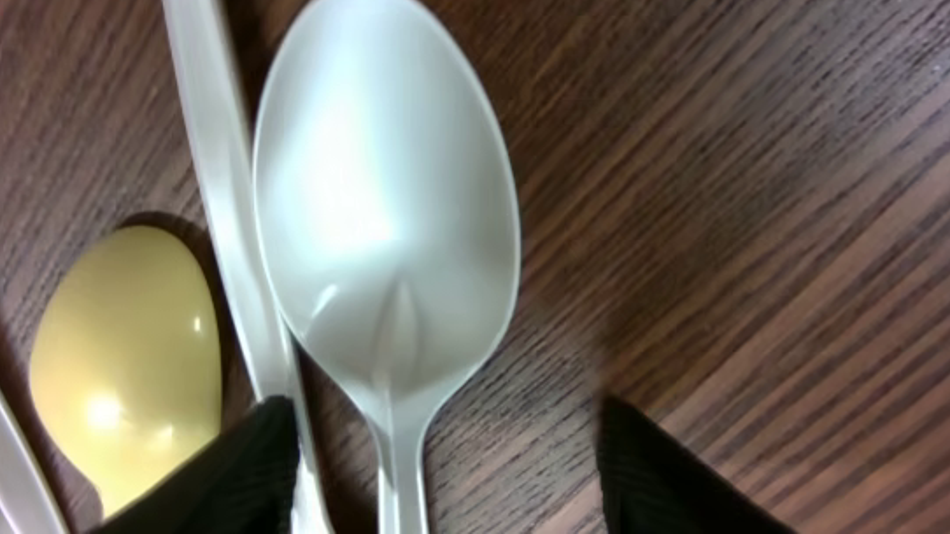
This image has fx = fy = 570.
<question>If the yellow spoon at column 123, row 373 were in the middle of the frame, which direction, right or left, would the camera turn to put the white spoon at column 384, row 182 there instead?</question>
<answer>Right.</answer>
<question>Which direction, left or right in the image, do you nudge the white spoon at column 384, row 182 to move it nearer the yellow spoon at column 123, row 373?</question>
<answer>Left.</answer>
